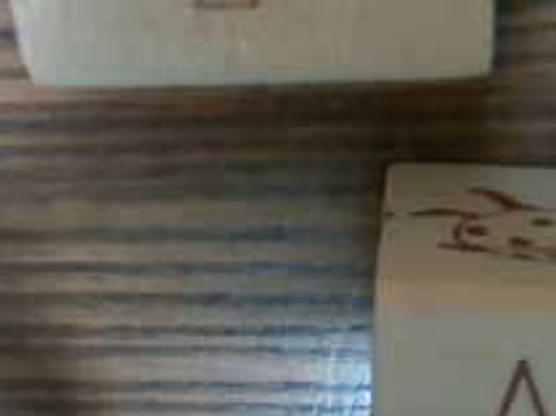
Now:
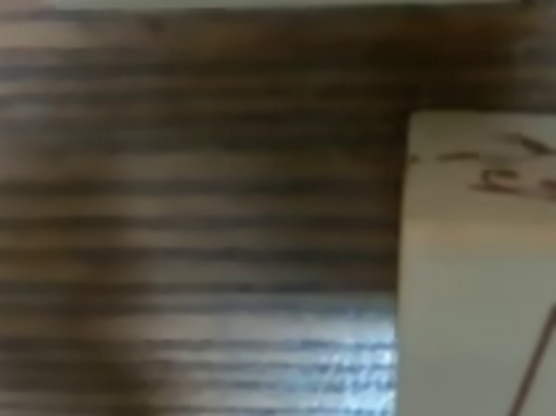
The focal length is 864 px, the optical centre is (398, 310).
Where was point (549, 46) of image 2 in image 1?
[521, 101]
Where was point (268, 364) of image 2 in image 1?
[252, 404]
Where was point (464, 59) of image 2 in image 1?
[439, 114]
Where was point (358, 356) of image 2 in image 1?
[340, 397]
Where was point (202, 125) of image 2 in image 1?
[187, 177]
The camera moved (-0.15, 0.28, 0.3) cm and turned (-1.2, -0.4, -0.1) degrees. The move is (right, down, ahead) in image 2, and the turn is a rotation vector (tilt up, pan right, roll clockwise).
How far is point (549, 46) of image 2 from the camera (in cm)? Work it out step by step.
In image 1: (521, 101)
Lens distortion: small
Without the rotation = (521, 101) rotated by (1.2, 0.4, 0.1) degrees = (528, 82)
Parallax in y = 82 − 46 = 36 px
Pixels from centre = 82 − 310 = -228 px
Depth = (focal length × move down − pixels from centre × move ahead) ÷ parallax = (864 × 0.28 − (-228) × 0.3) ÷ 36 = (241.92 − (-68.4)) ÷ 36 = 310.32 ÷ 36 = 8.6 cm
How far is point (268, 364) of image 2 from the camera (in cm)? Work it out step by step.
In image 1: (252, 404)
Lens distortion: small
Without the rotation = (252, 404) rotated by (1.2, 0.4, 0.1) degrees = (258, 385)
Parallax in y = 385 − 364 = 21 px
Pixels from centre = 385 − 310 = 75 px
Depth = (focal length × move down − pixels from centre × move ahead) ÷ parallax = (864 × 0.28 − 75 × 0.3) ÷ 21 = (241.92 − 22.5) ÷ 21 = 219.42 ÷ 21 = 10.4 cm
